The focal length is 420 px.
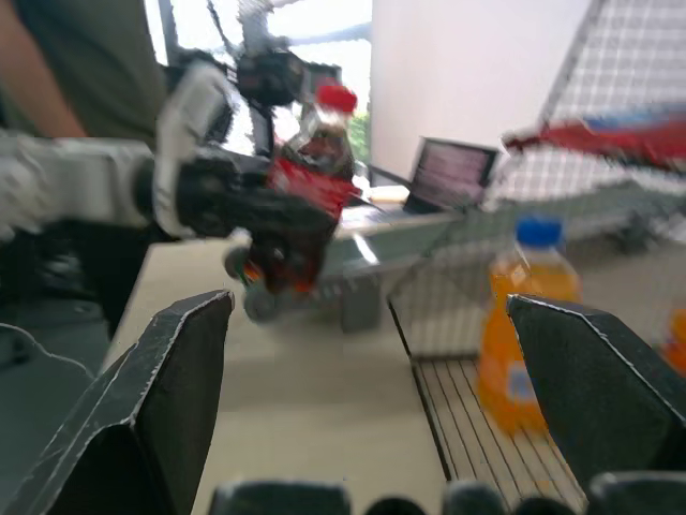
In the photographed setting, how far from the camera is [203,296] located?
3.59 inches

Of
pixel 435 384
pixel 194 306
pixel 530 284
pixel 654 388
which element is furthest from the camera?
pixel 435 384

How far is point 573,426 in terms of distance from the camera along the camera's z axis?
0.077 meters

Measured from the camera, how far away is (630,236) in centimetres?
57.6

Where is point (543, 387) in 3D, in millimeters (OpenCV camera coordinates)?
(42, 27, 87)

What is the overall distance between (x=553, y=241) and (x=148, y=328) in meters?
0.266

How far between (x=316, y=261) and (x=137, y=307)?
0.939 ft

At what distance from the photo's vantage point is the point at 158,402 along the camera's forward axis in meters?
0.062

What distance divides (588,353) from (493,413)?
0.271 meters

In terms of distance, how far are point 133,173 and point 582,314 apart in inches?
13.12

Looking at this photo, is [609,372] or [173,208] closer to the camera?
[609,372]

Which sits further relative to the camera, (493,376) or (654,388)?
(493,376)

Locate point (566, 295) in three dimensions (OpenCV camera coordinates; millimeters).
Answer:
(148, 24, 275)

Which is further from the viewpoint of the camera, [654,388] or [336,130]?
[336,130]

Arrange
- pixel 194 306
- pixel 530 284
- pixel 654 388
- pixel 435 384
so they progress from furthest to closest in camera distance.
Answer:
pixel 435 384 > pixel 530 284 > pixel 194 306 > pixel 654 388

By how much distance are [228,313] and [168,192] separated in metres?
0.224

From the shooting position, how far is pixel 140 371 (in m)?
0.063

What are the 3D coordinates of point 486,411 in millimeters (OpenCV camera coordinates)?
(117, 122, 336)

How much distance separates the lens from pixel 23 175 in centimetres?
31.8

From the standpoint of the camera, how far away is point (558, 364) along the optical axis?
8.2 centimetres

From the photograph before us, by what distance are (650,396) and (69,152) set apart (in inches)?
14.94

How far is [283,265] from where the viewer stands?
0.313m

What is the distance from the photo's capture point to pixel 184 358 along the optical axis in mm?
71
